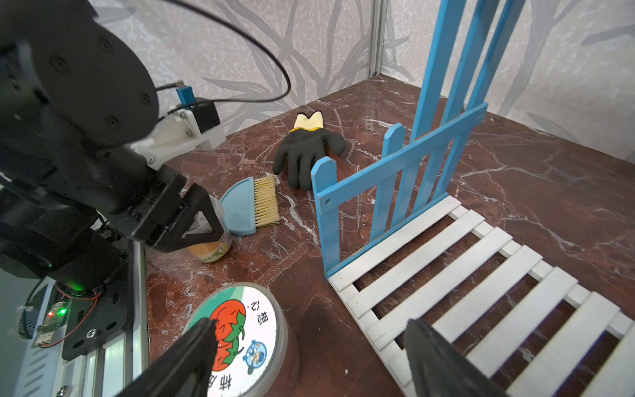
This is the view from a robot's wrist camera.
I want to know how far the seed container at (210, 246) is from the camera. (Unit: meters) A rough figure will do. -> 0.28
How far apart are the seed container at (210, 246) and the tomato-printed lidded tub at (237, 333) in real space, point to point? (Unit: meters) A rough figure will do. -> 0.14
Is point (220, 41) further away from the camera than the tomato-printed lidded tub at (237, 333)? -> yes
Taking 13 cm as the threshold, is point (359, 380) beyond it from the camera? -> yes
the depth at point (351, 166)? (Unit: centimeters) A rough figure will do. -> 42
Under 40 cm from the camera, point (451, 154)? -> yes
